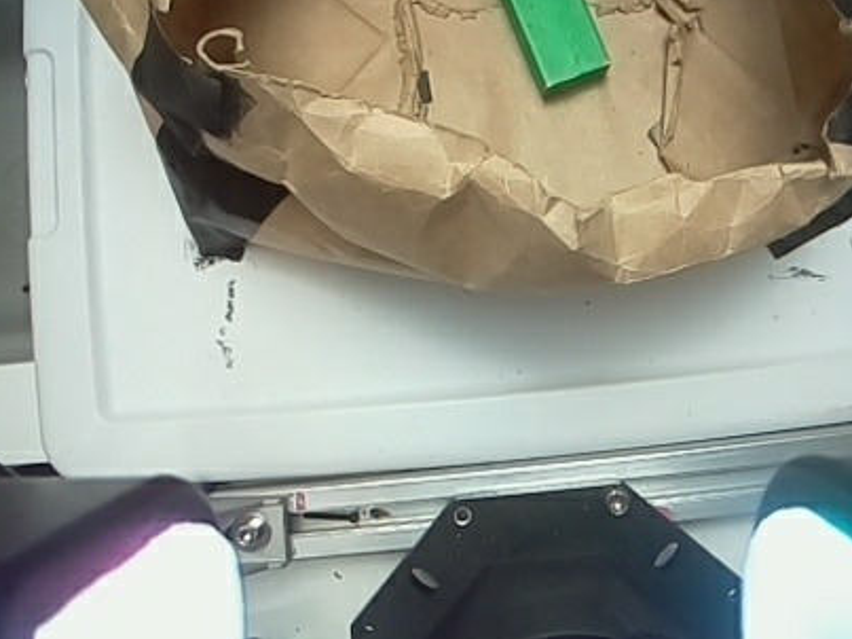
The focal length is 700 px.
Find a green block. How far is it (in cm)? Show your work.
Pixel: (552, 11)
Edge pixels: (514, 29), (584, 1)
Span in pixels = √((584 - 514)² + (29 - 1)²) = 75 px
Physical span ≈ 3.4 cm
Distance from the camera = focal length · physical span / span in pixels = 700 · 3.4 / 75 = 31.7 cm
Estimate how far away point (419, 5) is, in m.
0.314
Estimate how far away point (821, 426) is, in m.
0.316
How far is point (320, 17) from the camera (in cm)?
31.1
